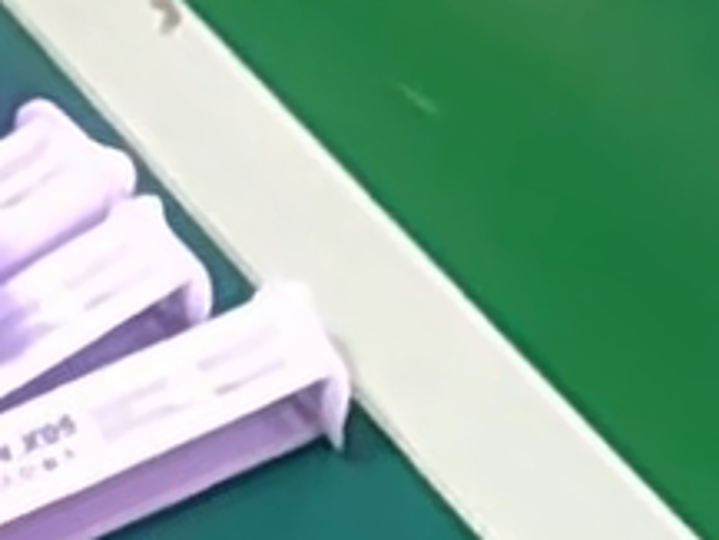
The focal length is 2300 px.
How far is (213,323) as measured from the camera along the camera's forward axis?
53.5 cm

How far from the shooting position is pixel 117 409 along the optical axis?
51.6 centimetres

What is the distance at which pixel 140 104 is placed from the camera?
0.624 metres

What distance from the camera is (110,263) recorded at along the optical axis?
539 millimetres

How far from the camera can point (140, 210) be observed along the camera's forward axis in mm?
552

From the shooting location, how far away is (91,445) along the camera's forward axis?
1.675 feet

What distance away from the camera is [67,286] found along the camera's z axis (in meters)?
0.533

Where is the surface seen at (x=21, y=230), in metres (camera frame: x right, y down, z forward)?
(-0.081, -0.009, 0.545)

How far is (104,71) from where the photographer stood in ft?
2.054

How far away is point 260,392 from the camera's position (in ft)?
1.715
